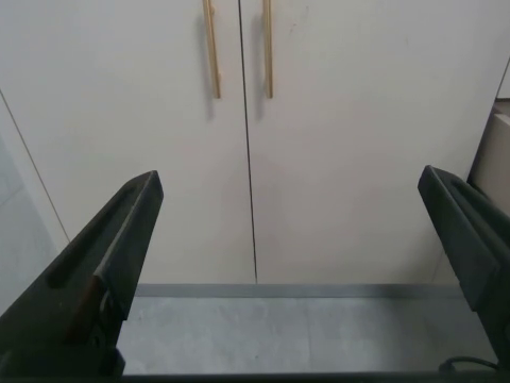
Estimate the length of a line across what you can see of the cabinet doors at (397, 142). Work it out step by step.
True span ≈ 41.2 cm
Endpoints: (249, 142), (479, 142)
Span in the image = 479 - 249 = 230 px
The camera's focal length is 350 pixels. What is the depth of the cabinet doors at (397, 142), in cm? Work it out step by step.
Distance = focal length * true span / span in the image = 350 * 41.2 / 230 = 62.7 cm
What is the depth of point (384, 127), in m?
0.599
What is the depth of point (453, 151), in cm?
62.3
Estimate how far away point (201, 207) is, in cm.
70.4
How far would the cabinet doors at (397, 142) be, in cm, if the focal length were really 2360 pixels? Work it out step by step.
Distance = focal length * true span / span in the image = 2360 * 41.2 / 230 = 422.7 cm
